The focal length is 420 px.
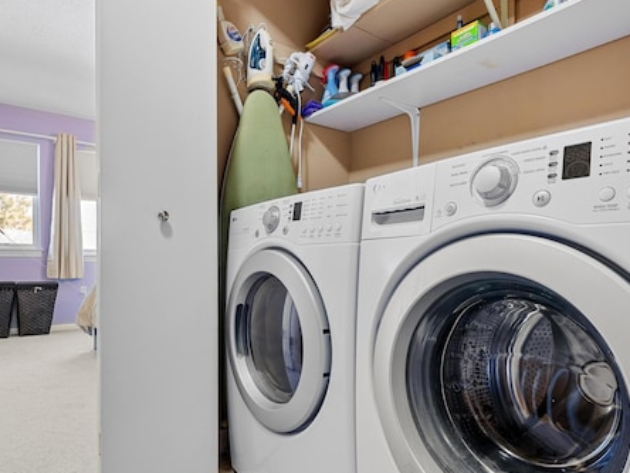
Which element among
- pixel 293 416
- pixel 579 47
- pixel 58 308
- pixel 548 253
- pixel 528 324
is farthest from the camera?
pixel 58 308

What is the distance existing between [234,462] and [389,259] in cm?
100

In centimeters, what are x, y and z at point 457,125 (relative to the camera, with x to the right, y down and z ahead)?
(57, -45, 178)

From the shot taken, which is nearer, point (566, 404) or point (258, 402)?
point (566, 404)

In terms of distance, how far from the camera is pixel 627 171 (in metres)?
0.61

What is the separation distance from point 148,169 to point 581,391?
4.06 feet

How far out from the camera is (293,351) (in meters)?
1.23

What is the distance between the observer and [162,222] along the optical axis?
134cm

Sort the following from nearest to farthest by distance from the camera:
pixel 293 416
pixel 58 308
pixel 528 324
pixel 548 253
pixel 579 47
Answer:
pixel 548 253, pixel 528 324, pixel 293 416, pixel 579 47, pixel 58 308

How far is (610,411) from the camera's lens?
70 centimetres

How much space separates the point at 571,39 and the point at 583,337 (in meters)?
1.06

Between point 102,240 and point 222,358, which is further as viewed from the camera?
point 222,358

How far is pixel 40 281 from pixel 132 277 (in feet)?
12.9

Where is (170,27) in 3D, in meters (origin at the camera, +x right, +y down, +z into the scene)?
(-0.48, -0.69, 1.40)

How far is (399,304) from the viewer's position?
2.76 ft

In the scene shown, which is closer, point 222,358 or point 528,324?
point 528,324

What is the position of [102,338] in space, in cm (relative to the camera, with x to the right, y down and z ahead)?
(-63, 30, 121)

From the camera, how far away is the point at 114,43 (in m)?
1.28

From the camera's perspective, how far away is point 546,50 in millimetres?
1447

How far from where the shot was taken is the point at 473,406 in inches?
33.3

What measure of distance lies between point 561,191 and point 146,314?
1.13 metres

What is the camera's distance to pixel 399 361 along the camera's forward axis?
847 mm

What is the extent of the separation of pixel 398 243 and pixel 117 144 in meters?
0.92
